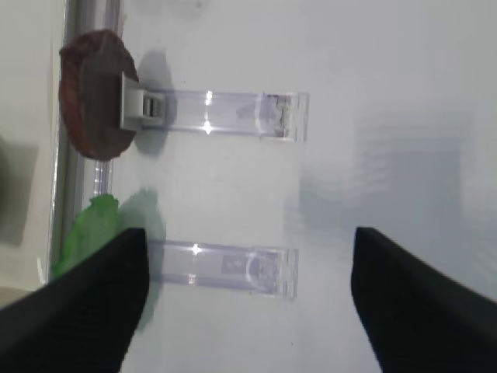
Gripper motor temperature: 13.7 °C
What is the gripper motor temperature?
The gripper motor temperature is 13.7 °C.
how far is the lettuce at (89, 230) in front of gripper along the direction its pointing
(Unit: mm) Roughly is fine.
122 mm
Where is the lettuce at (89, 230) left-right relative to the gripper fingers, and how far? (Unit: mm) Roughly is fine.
left 108 mm
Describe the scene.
A pale, smooth surface has two clear plastic strips lying across it, roughly parallel. At the left are a brown, patty-like piece with a whitish clip beside it and a bright green, leafy-looking piece. Two dark gripper fingers show at the bottom.
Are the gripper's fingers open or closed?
The fingers are open, with a wide gap between them.
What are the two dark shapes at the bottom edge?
Gripper fingers
